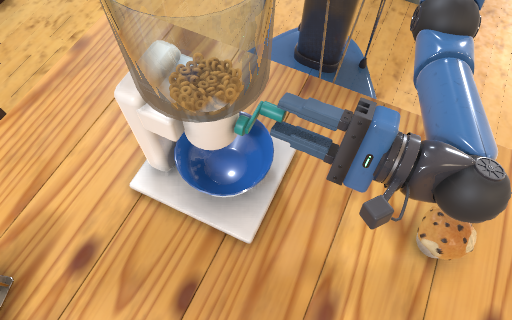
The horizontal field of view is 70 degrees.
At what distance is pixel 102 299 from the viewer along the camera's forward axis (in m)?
0.495

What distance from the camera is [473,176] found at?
0.377 m

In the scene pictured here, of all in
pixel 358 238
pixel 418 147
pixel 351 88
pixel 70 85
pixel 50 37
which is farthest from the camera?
pixel 50 37

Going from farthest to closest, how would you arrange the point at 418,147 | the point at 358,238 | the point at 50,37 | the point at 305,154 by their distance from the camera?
the point at 50,37 > the point at 305,154 > the point at 358,238 > the point at 418,147

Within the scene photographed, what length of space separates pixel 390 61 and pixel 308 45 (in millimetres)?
644

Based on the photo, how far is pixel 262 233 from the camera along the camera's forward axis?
54.2cm

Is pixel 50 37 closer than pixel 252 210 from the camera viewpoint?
No

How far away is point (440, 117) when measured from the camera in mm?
454

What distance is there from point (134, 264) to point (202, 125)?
9.52 inches

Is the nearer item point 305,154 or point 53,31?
point 305,154

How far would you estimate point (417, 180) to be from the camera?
0.396 m

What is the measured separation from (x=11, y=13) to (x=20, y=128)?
5.218ft

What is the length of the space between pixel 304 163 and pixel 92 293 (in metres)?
0.364

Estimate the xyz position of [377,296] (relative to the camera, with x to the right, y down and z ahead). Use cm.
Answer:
(16.7, 18.8, 50.4)

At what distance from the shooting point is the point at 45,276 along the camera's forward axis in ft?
1.663

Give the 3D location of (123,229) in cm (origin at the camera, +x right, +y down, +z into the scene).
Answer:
(-19.6, 10.3, 54.0)

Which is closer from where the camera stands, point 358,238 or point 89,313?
point 89,313

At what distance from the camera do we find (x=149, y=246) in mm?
529

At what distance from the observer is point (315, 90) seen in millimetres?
668

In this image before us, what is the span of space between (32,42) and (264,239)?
172.8 cm

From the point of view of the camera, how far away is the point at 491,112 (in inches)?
62.51

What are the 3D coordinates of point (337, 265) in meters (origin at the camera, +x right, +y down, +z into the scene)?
(0.116, 0.151, 0.522)

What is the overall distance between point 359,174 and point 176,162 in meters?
0.249
